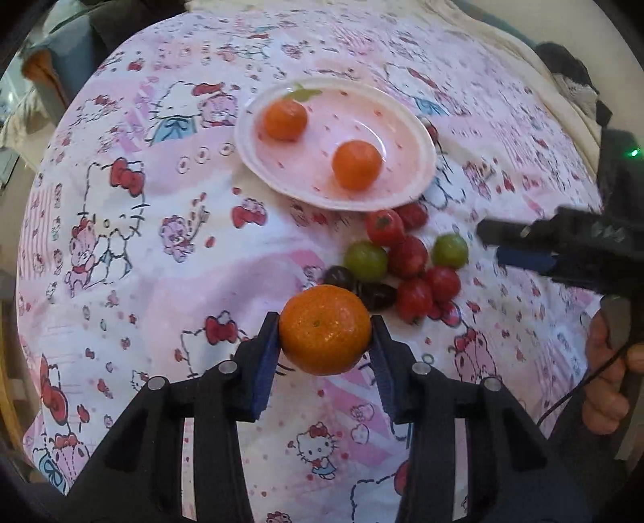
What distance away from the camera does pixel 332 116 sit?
252 millimetres

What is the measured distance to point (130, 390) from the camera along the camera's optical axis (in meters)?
0.115

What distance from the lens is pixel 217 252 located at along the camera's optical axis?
0.541 ft

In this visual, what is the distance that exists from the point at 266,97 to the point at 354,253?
19.4 centimetres

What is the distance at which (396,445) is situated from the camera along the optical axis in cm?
11.9

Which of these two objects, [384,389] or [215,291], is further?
[215,291]

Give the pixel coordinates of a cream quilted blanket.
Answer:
(502, 44)

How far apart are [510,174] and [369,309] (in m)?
0.281

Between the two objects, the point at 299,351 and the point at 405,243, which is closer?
the point at 299,351

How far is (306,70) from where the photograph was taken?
0.916ft

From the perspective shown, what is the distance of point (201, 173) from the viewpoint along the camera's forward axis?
0.193 m

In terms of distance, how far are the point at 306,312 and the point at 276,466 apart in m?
0.106

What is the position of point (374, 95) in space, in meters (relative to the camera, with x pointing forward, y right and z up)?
(0.249, 0.062, 0.198)

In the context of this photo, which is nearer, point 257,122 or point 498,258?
point 498,258

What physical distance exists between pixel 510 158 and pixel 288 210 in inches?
12.42

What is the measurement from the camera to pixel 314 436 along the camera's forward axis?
0.400 ft

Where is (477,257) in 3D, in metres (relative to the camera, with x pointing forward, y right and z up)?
(0.208, 0.150, 0.001)

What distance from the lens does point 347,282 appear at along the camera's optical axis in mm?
179
